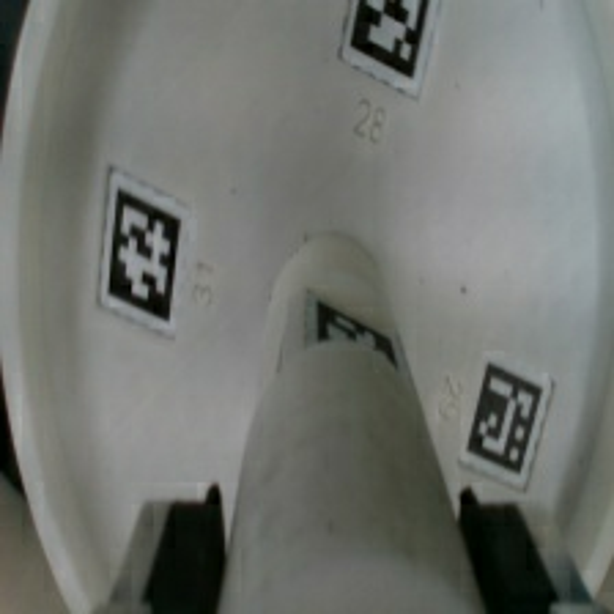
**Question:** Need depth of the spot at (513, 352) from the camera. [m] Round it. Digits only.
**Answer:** 0.15

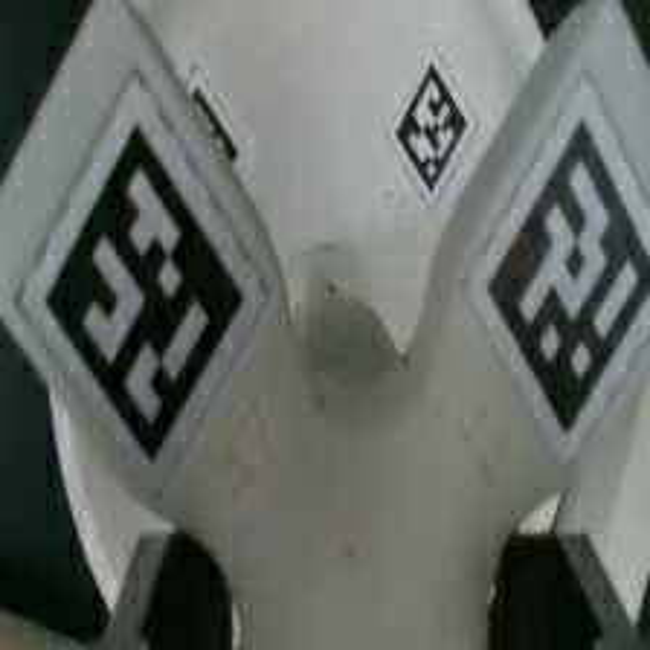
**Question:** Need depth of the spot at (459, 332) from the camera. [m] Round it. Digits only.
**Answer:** 0.07

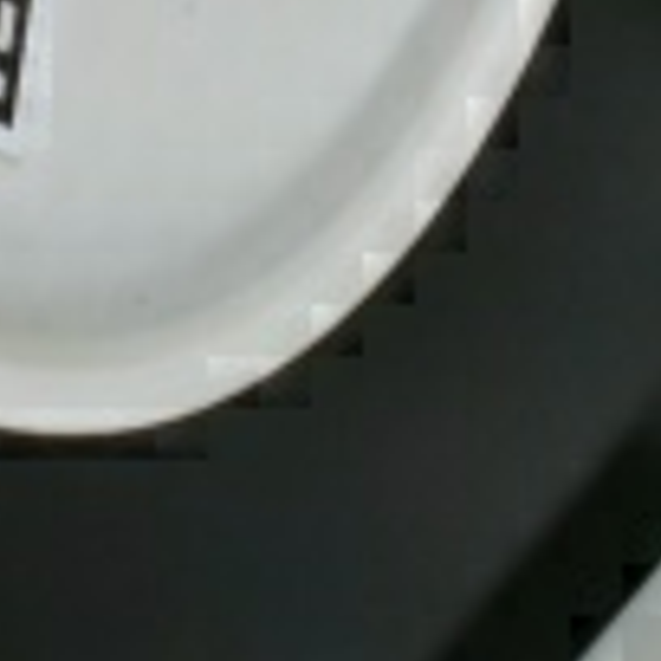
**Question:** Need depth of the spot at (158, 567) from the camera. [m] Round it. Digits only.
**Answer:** 0.20

